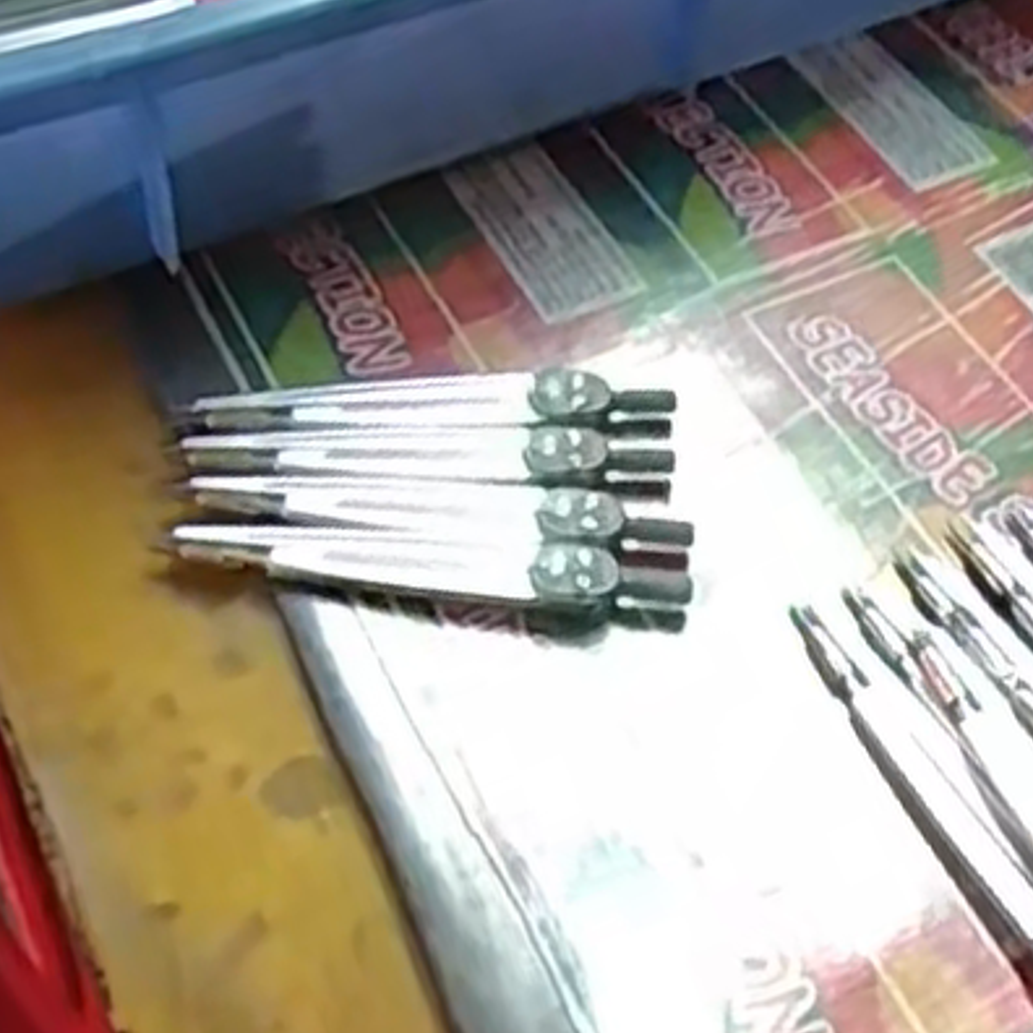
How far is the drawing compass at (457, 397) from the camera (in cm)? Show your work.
Endpoints: (185, 406), (673, 391)
Actual size ≈ 11.2 cm
Size in pixels = √((673 − 185)² + (406 − 391)²) = 488 px
Focal length ≈ 1630 px
Depth = focal length × actual size ÷ size in pixels = 1630 × 11.2 ÷ 488 = 37.4 cm
